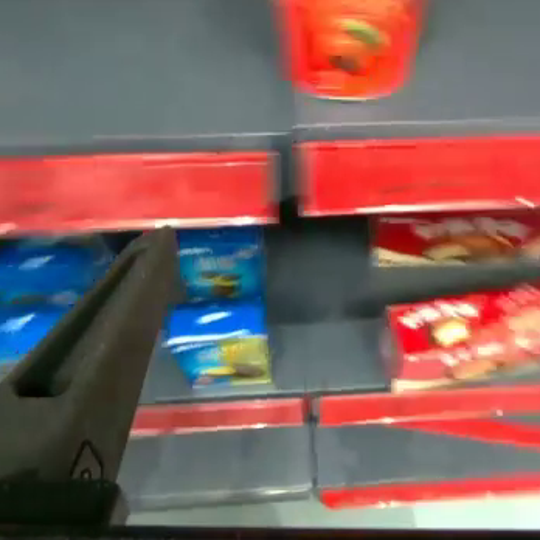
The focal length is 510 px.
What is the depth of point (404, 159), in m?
0.270
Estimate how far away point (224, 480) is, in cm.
89.9
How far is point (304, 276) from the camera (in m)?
0.717
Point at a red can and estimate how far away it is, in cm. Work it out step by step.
Location: (349, 38)
Edges: (286, 40), (416, 40)
Span in pixels = 416 - 286 = 130 px
True span ≈ 6.7 cm
Distance = focal length * true span / span in pixels = 510 * 6.7 / 130 = 26.3 cm
